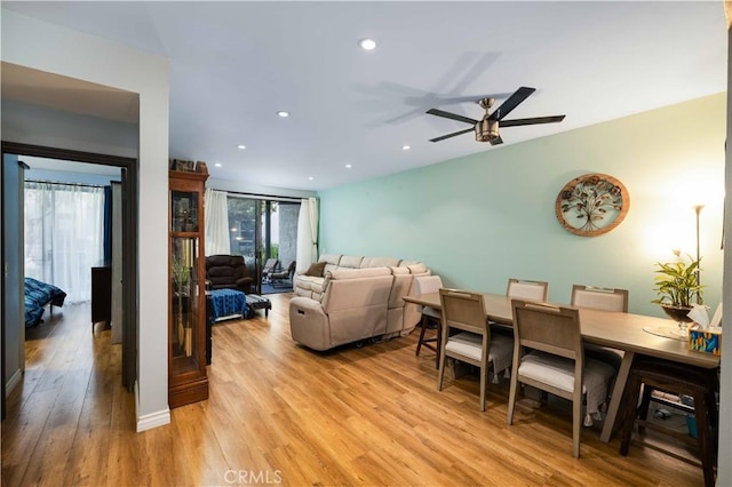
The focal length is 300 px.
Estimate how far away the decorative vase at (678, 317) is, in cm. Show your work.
Opposite edges: (660, 306), (693, 307)
Physical span ≈ 22.3 cm
Apparent span = √((693 − 660)² + (307 − 306)²) = 33 px
Depth = focal length × physical span ÷ apparent span = 300 × 22.3 ÷ 33 = 202.7 cm
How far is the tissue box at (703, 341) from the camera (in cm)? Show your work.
Opposite edges: (688, 341), (721, 341)
Physical span ≈ 18.5 cm
Apparent span = 721 − 688 = 33 px
Depth = focal length × physical span ÷ apparent span = 300 × 18.5 ÷ 33 = 168.2 cm
